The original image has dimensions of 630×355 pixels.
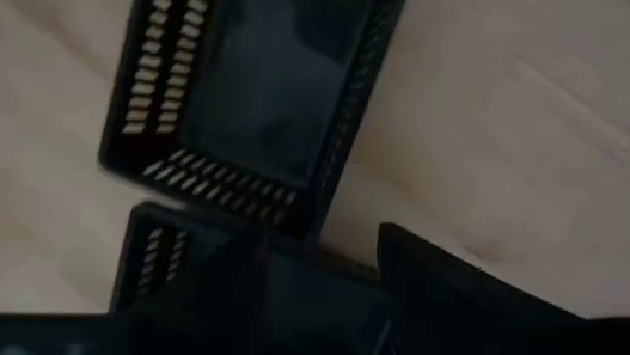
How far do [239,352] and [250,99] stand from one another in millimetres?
174

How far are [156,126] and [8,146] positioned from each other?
13.0cm

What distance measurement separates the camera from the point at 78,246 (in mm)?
258

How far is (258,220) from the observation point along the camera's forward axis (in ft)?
0.646

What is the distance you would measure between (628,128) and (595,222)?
5.2 centimetres

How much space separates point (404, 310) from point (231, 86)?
174 millimetres

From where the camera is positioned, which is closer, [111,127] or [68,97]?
[111,127]

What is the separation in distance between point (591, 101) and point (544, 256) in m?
0.087

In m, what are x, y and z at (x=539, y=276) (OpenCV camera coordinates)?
(0.127, 0.056, 0.224)

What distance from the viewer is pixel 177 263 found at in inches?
9.28

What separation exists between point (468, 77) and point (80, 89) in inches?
9.23

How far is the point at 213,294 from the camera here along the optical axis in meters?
0.064

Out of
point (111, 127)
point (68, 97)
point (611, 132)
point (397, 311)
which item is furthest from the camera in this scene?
point (68, 97)

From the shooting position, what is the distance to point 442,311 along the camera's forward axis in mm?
73

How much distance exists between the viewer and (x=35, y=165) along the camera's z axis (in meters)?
0.253

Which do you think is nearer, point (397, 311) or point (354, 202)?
point (397, 311)

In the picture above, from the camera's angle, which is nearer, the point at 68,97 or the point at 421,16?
the point at 421,16

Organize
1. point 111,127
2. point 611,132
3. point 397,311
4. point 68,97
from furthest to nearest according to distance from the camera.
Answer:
point 68,97
point 611,132
point 111,127
point 397,311

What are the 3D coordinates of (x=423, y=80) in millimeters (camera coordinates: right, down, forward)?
(59, -53, 215)

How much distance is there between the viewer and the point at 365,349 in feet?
0.779

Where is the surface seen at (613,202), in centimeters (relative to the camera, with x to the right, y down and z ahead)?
(15.9, 1.3, 21.4)

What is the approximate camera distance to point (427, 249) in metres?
0.088

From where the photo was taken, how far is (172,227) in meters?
0.217
